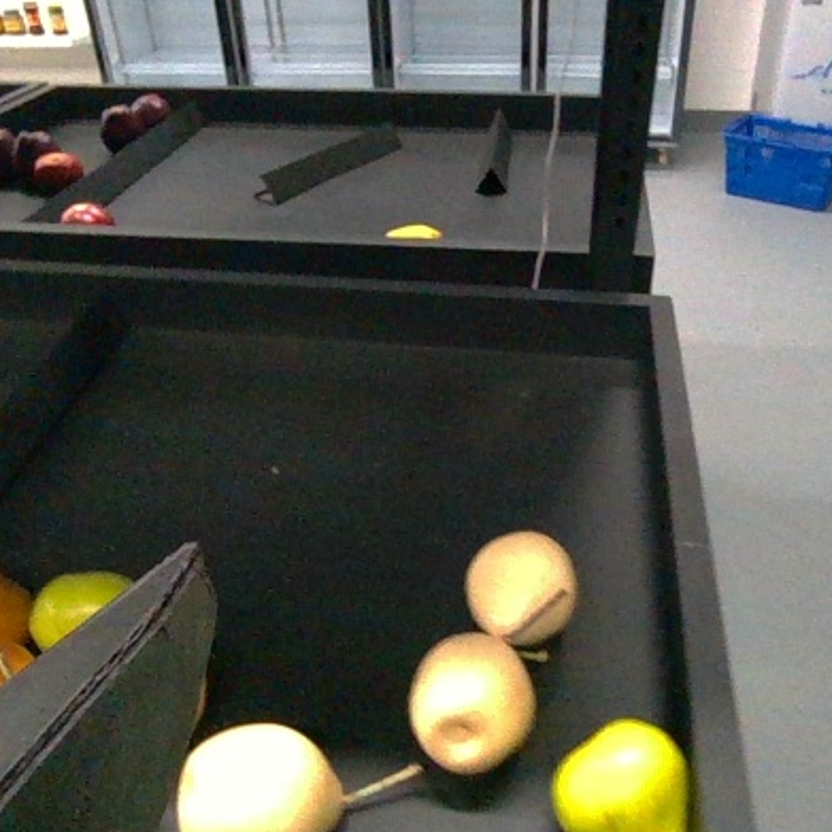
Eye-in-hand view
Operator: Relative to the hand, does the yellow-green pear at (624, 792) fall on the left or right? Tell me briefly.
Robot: Going by the photo, right.
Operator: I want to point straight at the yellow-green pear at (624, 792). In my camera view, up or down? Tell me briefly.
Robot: Move the hand down.
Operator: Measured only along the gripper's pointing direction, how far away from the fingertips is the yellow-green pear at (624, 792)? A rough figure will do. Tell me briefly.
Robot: Close to 19 cm.
